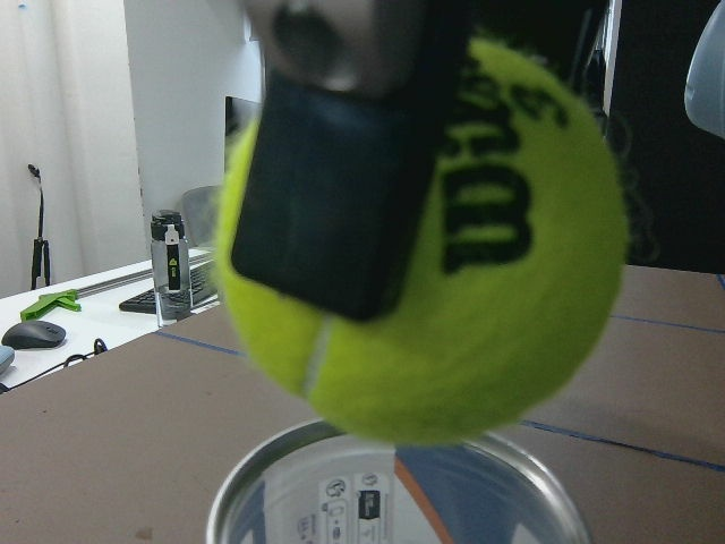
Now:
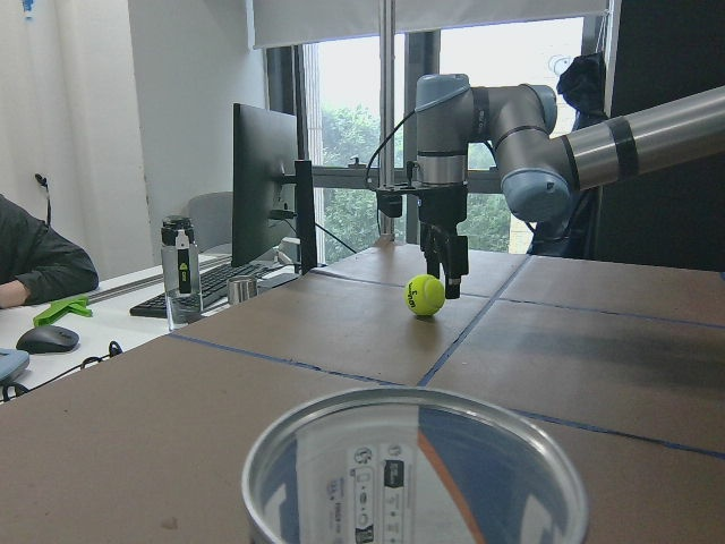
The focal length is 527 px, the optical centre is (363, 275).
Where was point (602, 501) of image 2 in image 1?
[591, 514]
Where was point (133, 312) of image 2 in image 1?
[122, 307]
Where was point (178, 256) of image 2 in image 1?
[167, 252]
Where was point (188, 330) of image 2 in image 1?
[176, 328]
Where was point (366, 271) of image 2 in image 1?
hidden
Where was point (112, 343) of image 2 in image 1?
[97, 341]
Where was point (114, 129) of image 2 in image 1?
[108, 121]
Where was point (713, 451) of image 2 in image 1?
[706, 462]
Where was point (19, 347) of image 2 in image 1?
[5, 342]
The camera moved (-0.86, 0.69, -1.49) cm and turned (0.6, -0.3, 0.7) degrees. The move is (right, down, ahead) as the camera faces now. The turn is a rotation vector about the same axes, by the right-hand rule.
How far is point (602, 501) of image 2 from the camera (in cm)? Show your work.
In image 1: (591, 514)
Lens distortion: small
Corrected for the turn = (591, 514) rotated by (-0.6, 0.3, -0.7) degrees = (598, 518)
Parallax in y = 518 - 501 = 17 px
Pixels from centre = 518 - 275 = 243 px
Depth = (focal length * move down - pixels from centre * move ahead) / parallax = (527 * 0.69 - 243 * (-1.49)) / 17 = (363.63 - (-362.07)) / 17 = 725.7 / 17 = 42.7 cm
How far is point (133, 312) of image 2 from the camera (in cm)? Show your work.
In image 1: (122, 307)
Lens distortion: small
Corrected for the turn = (122, 307) rotated by (-0.6, 0.3, -0.7) degrees = (126, 315)
Parallax in x = 126 - 133 = -7 px, too small to triangulate
Depth by eye: about 117.8 cm
